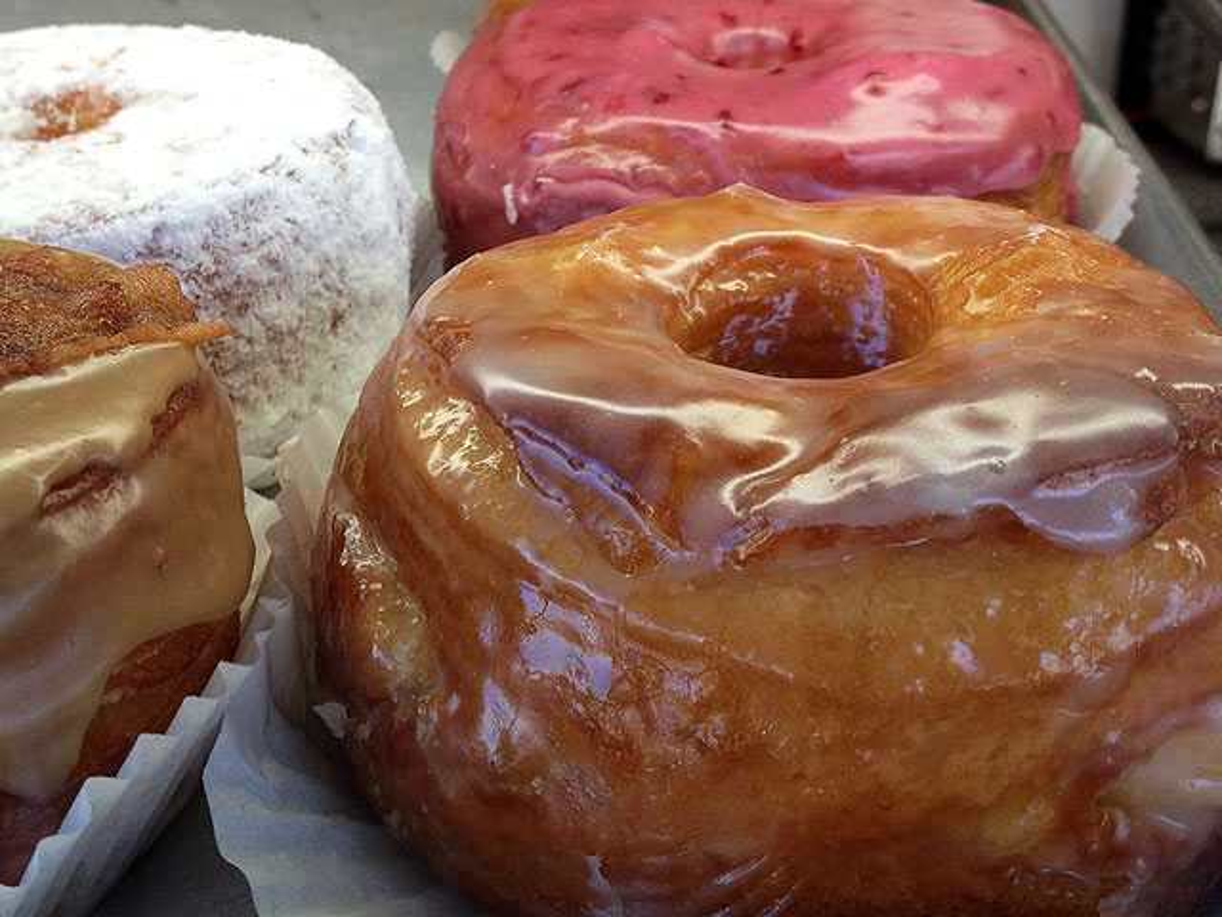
Depth to the donut ring opening at (804, 312), please. In millimetres, please. A rough figure will do.
In this image, the depth of the donut ring opening at (804, 312) is roughly 238 millimeters.

Is point (1190, 667) or is point (138, 216) the farther one from the camera?
In terms of distance to the camera, between point (1190, 667) and point (138, 216) the larger belongs to point (138, 216).

Say the depth of point (825, 728). In millimetres, please. A rough figure will do.
The camera is separated from point (825, 728) by 203 millimeters.

Is point (21, 516) less than 100 millimeters away from where the picture was taken? Answer yes or no.
No.

Calculate the distance from the donut ring opening at (804, 312) to point (21, 516). In millimetres, please. A rough figure will do.
Measured point to point, the donut ring opening at (804, 312) and point (21, 516) are 81 millimeters apart.

